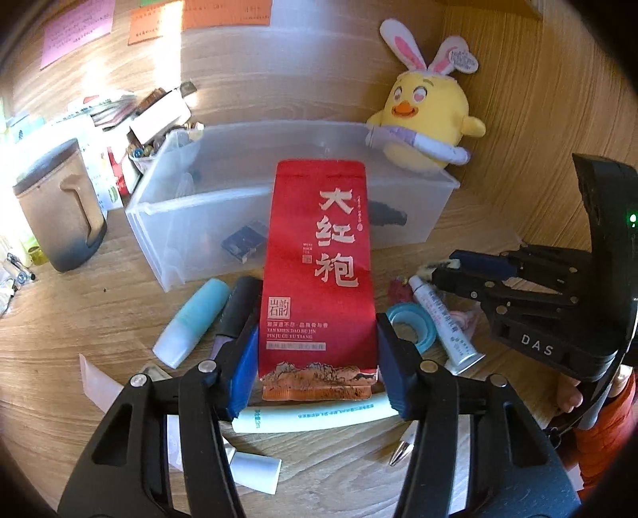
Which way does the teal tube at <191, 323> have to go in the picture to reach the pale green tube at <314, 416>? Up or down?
down
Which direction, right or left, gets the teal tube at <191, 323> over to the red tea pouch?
right
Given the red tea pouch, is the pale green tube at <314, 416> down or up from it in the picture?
down
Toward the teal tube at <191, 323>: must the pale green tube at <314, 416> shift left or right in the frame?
left
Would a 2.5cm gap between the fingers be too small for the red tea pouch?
yep
